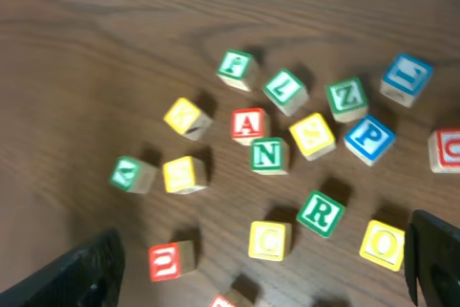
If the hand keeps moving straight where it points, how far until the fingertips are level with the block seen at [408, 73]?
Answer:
7.4 in
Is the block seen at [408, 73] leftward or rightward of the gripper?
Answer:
Right
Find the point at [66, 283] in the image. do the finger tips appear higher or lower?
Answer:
Higher
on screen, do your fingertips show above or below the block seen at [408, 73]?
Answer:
Below
